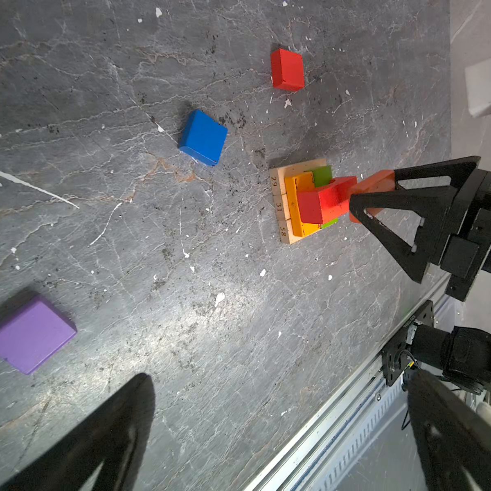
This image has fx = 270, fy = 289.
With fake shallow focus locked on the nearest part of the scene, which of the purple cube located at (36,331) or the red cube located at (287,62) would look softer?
the red cube
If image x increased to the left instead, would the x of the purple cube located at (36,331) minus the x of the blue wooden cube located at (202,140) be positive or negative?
positive
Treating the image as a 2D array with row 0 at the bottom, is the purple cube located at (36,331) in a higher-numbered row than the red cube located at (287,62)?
no
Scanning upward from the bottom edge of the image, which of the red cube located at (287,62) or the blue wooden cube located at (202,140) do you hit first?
the blue wooden cube
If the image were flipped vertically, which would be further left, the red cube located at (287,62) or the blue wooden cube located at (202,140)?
the blue wooden cube
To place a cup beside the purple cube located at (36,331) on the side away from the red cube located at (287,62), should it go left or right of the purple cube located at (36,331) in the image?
left
